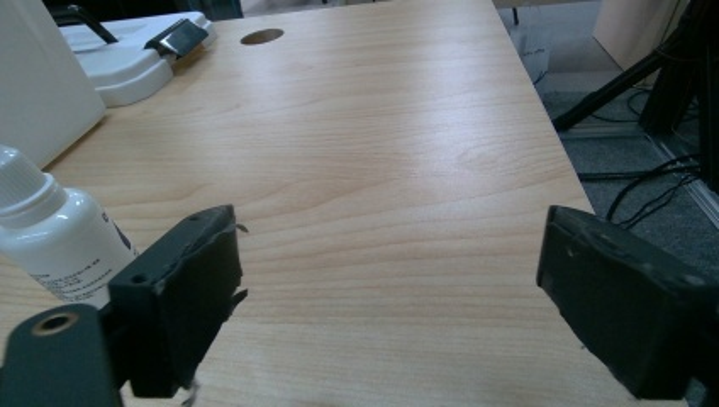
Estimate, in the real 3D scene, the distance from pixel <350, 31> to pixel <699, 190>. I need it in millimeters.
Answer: ~1042 millimeters
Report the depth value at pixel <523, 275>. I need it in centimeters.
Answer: ~13.9 centimeters
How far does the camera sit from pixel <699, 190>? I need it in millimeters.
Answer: ~928 millimeters
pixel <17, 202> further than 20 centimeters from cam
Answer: No
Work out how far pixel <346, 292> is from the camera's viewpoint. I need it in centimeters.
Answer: ~14.4 centimeters
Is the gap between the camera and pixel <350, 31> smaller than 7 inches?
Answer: No
